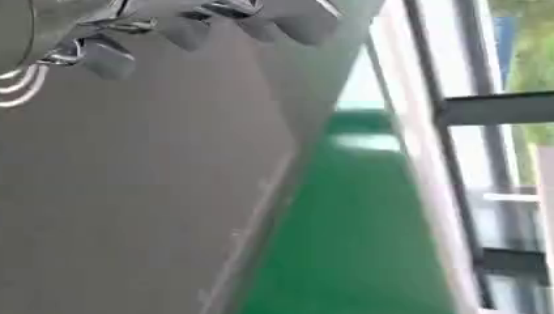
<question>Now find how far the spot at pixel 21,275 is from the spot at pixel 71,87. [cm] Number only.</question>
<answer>9</answer>
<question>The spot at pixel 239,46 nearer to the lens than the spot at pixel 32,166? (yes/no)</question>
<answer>no</answer>
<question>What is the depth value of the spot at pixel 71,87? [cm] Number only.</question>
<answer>26</answer>
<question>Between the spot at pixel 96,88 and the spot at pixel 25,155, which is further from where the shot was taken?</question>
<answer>spot at pixel 96,88</answer>
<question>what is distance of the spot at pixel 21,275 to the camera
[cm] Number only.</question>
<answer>23</answer>
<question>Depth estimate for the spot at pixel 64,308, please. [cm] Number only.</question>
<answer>25</answer>
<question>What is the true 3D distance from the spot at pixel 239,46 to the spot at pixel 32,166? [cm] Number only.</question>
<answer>20</answer>
